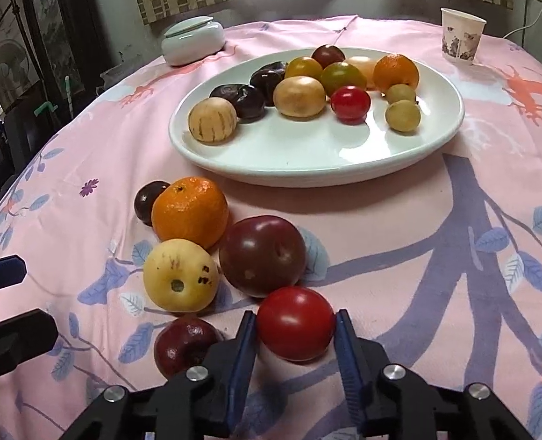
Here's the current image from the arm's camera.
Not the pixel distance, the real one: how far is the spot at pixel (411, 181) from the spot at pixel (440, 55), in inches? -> about 13.2 inches
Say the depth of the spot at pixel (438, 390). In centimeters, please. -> about 6.4 centimeters
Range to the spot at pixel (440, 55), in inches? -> about 13.4 inches
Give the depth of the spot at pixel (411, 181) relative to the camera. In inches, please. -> about 6.9 inches
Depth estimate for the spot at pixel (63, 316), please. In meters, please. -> about 0.159 meters
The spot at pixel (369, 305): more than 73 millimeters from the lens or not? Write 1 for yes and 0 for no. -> 1
